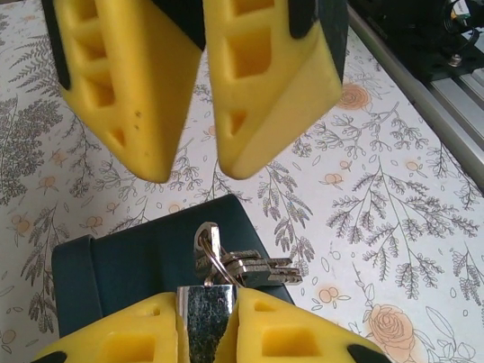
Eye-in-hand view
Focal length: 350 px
* **the dark blue box near (133,266) left/right of gripper:** left
* **fingertip-to-key near (211,239) displacement (inches):** 0.1 right / 0.6 up / 0.4 forward
* **the silver padlock near (205,329) distance from fingertips (inches):** 0.6
* **the dark blue box near (133,266) ahead of fingertips along the approach axis (inches):** 1.2
